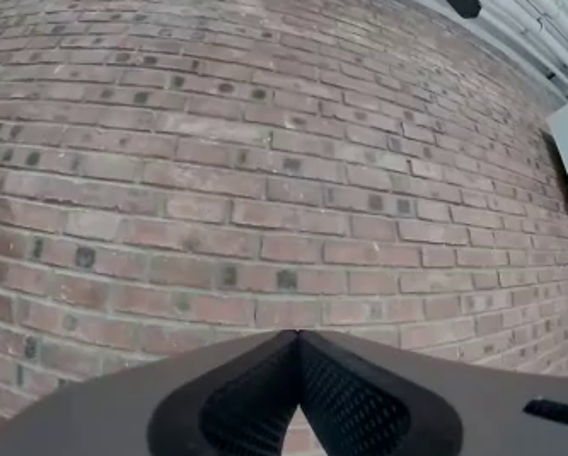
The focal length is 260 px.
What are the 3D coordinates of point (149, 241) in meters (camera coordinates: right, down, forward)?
(-0.238, 0.027, 0.433)

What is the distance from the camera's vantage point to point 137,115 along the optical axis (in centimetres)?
48.0

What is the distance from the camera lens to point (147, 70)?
510mm

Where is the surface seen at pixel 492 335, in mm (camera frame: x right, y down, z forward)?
(542, 300, 540)

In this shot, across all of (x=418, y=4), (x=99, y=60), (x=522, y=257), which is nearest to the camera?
(x=99, y=60)

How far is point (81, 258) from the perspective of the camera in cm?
39.7

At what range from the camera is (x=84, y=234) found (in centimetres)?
40.7

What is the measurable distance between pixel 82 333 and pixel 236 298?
27.6 centimetres

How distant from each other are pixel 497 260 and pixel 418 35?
957 millimetres

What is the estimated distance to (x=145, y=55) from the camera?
1.700 feet

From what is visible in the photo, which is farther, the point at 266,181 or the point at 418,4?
the point at 418,4

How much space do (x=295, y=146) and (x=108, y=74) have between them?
0.484m

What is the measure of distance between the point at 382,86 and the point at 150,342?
85.1 cm

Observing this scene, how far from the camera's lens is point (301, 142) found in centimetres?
54.9

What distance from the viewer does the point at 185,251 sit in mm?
444

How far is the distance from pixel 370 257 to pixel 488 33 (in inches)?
68.29

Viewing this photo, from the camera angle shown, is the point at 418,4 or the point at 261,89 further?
the point at 418,4

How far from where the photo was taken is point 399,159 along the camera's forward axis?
606mm

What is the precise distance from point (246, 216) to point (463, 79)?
1.064m

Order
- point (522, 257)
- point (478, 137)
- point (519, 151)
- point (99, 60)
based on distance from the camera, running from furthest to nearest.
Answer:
point (519, 151) → point (478, 137) → point (522, 257) → point (99, 60)

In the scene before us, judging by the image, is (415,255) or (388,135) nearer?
(415,255)

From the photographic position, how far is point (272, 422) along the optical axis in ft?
0.300

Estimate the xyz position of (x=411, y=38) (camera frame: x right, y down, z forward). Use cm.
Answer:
(51.6, -77.1, 80.9)
